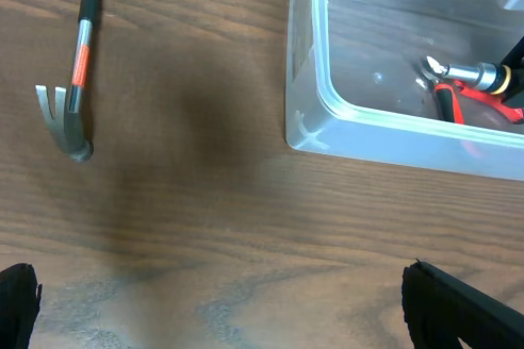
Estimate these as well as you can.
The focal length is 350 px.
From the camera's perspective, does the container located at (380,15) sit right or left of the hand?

Right

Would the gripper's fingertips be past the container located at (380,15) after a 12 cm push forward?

No

